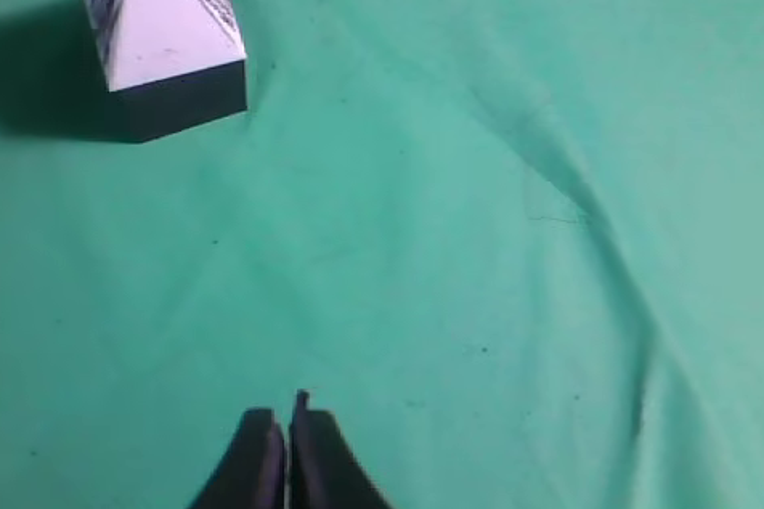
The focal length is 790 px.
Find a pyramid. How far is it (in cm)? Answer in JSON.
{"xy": [159, 18], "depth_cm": 31.4}
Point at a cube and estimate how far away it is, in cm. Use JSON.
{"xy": [180, 100], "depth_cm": 35.5}
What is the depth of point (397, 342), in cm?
37.1
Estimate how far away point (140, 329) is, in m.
0.367
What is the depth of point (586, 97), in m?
0.414
